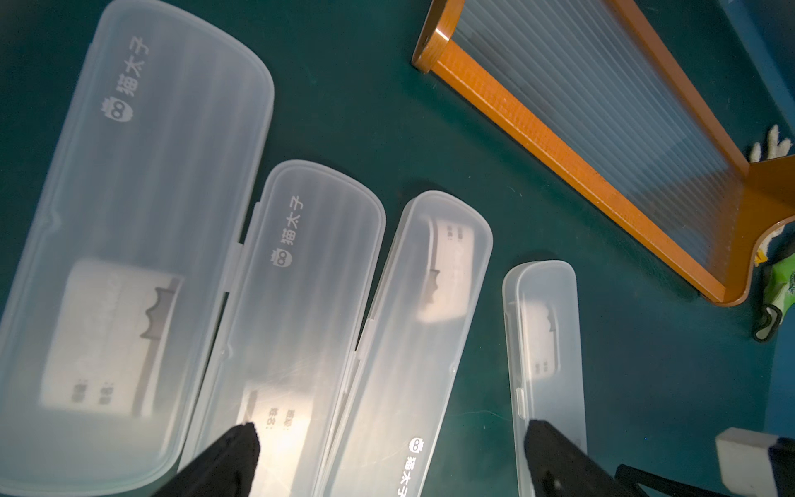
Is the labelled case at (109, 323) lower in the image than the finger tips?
No

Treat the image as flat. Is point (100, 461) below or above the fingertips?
Below

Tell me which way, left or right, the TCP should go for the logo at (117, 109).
Left

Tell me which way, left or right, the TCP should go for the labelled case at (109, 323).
Left

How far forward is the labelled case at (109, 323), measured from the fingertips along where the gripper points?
4.0 cm

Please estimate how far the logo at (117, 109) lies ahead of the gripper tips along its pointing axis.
8.0 cm

